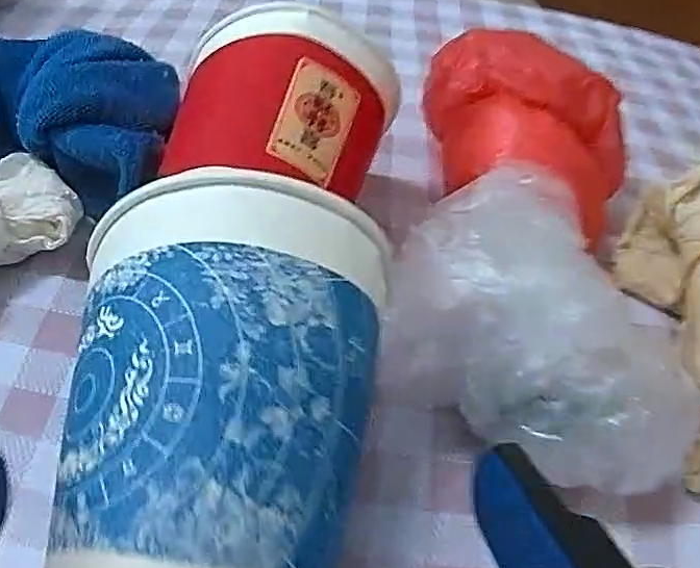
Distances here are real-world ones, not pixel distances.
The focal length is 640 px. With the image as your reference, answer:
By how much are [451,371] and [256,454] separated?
59 mm

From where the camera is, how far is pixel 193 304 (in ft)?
0.36

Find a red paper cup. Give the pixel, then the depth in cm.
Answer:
[284, 103], 16.7 cm

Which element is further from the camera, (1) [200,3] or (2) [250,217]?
(1) [200,3]

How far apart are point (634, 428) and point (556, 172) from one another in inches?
3.54

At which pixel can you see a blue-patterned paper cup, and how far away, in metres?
[220, 408], 0.100 metres

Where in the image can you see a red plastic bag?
(527,123)

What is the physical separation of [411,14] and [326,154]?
23.2 cm

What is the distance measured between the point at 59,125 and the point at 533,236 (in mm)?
152

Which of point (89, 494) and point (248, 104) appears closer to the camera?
point (89, 494)

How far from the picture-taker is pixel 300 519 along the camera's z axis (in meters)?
0.10

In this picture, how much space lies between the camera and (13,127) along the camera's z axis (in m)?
0.21

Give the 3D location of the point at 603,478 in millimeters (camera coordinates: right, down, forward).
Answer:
(64, 47, 144)

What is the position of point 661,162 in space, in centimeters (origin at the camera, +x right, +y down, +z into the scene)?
(15.2, -5.6, 27.7)

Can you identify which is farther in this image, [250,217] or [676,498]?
[676,498]

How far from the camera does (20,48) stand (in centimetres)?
23.8

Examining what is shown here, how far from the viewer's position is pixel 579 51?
35.2 cm

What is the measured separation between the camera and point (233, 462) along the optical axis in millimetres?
97

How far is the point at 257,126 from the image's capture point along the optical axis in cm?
16.1

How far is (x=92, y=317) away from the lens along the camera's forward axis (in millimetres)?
119

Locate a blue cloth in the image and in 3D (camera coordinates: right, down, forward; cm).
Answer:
(65, 98), at (-9.3, -6.2, 19.0)
